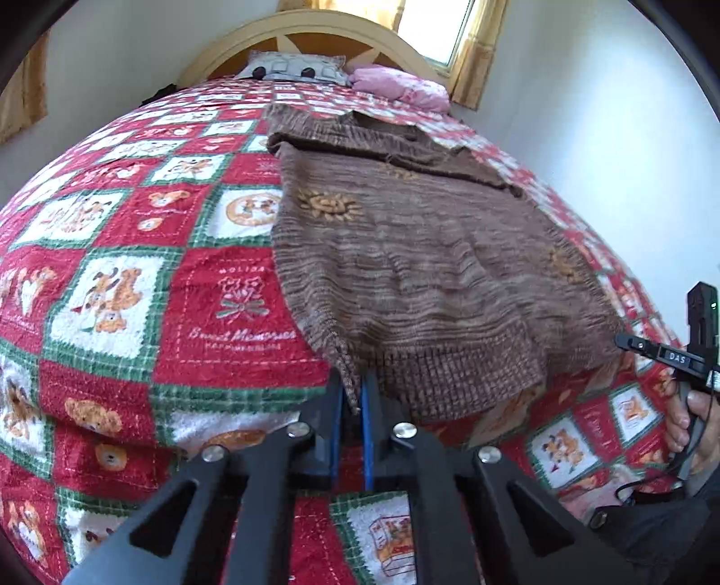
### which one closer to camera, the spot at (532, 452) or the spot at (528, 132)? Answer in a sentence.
The spot at (532, 452) is closest.

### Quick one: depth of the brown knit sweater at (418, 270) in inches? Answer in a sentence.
The brown knit sweater at (418, 270) sits about 7 inches away.

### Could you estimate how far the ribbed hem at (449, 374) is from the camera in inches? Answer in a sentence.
It's about 6 inches away.

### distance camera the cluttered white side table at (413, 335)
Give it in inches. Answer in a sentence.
I don't see the cluttered white side table anywhere in the frame.

